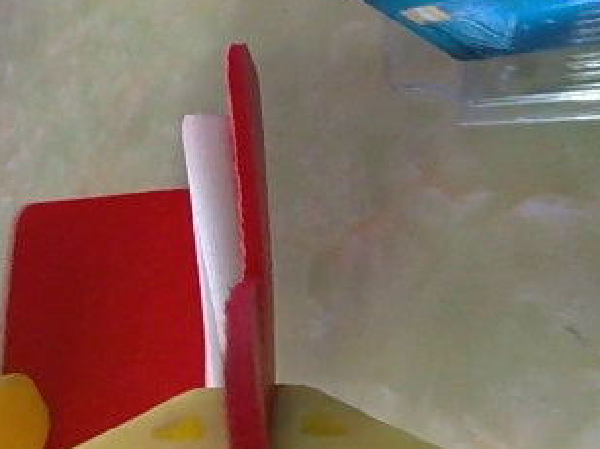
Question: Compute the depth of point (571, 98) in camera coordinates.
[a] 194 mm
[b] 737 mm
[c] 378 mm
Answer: a

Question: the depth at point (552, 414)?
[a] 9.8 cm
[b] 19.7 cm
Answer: b

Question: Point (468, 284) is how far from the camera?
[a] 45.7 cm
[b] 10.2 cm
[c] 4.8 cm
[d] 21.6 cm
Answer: d

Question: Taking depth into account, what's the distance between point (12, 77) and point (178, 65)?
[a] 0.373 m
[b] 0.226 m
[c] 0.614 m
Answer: b

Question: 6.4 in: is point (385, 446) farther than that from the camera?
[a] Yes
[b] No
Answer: b

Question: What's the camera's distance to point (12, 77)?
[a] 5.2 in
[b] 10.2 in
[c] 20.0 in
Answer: c

